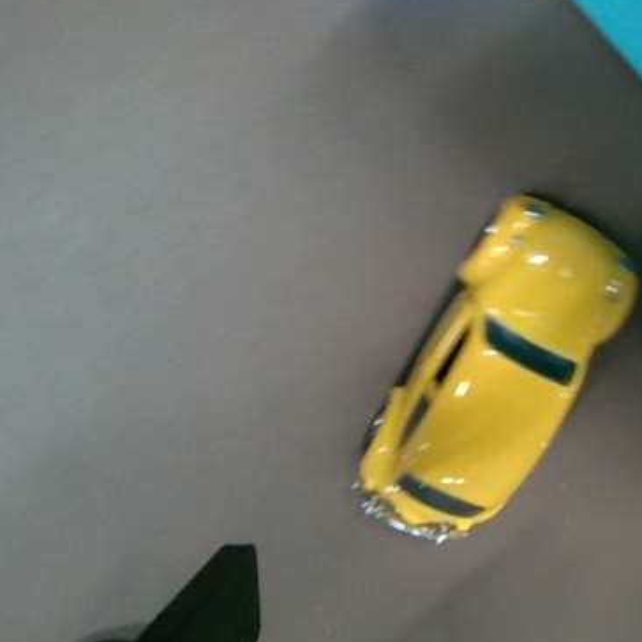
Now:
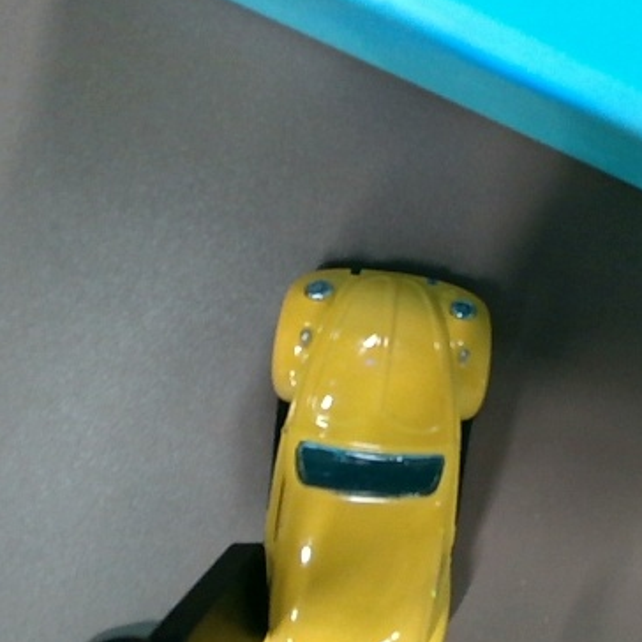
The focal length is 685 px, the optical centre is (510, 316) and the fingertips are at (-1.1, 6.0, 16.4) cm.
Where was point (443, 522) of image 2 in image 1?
[562, 409]
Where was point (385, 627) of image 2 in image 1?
[499, 465]
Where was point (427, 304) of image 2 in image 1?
[602, 250]
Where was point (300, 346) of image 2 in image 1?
[506, 246]
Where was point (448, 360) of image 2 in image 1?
[604, 296]
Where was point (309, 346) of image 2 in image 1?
[514, 248]
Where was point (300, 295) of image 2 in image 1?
[518, 208]
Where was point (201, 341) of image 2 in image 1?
[411, 219]
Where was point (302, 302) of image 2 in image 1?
[518, 214]
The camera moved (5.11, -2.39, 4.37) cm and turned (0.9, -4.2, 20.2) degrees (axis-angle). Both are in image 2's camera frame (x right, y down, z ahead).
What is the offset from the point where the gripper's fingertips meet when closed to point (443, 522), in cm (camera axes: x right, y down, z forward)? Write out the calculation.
Same point in image 1: (562, 409)
Lens distortion: small
Corrected for the turn = (562, 409) rotated by (-0.9, 4.2, -20.2) degrees = (643, 388)
Disparity in x = 643 - 443 = 200 px
Pixels from centre = 643 - 510 = 133 px
Depth = (focal length × move right - pixels from centre × move ahead) / disparity = (685 × 5.11 - 133 × 4.37) / 200 = (3500.35 - 581.21) / 200 = 2919.14 / 200 = 14.6 cm
Right of the camera = (x - centre x) × depth / focal length = (443 - 510) × 14.6 / 685 = -1.4 cm
Down from the camera = (y - centre y) × depth / focal length = (522 - 316) × 14.6 / 685 = 4.4 cm
Offset = (right, down, depth) - fingertips = (-1.4, 4.4, 14.6) - (-1.1, 6.0, 16.4) = (-0.3, -1.6, -1.8) cm
Between the fingers? maybe
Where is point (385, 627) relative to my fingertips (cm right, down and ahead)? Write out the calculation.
Same point in image 1: (499, 465)
Lens distortion: small
Corrected for the turn = (499, 465) rotated by (-0.9, 4.2, -20.2) degrees = (603, 463)
Disparity in x = 603 - 385 = 218 px
Pixels from centre = 603 - 510 = 93 px
Depth = (focal length × move right - pixels from centre × move ahead) / disparity = (685 × 5.11 - 93 × 4.37) / 218 = (3500.35 - 406.41) / 218 = 3093.94 / 218 = 14.2 cm
Right of the camera = (x - centre x) × depth / focal length = (385 - 510) × 14.2 / 685 = -2.6 cm
Down from the camera = (y - centre y) × depth / focal length = (627 - 316) × 14.2 / 685 = 6.4 cm
Offset = (right, down, depth) - fingertips = (-2.6, 6.4, 14.2) - (-1.1, 6.0, 16.4) = (-1.5, 0.4, -2.2) cm
Between the fingers? yes
